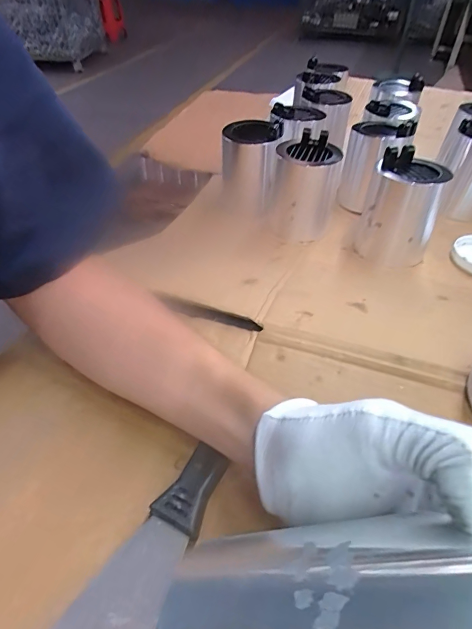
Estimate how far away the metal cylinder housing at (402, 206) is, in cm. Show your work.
Edge pixels: (414, 146), (372, 262)
Physical span ≈ 15.4 cm
Span in the image = √((414 - 372)² + (262 - 146)²) = 123 px
Focal length ≈ 380 px
Distance from the camera = focal length × physical span / span in the image = 380 × 15.4 / 123 = 47.6 cm
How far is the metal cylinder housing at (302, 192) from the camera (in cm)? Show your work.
Edge pixels: (308, 128), (295, 242)
Physical span ≈ 15.9 cm
Span in the image = √((308 - 295)² + (242 - 128)²) = 115 px
Distance from the camera = focal length × physical span / span in the image = 380 × 15.9 / 115 = 52.5 cm
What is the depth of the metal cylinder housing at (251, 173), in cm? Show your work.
Edge pixels: (253, 120), (239, 212)
Physical span ≈ 14.0 cm
Span in the image = √((253 - 239)² + (212 - 120)²) = 93 px
Distance from the camera = focal length × physical span / span in the image = 380 × 14.0 / 93 = 57.2 cm
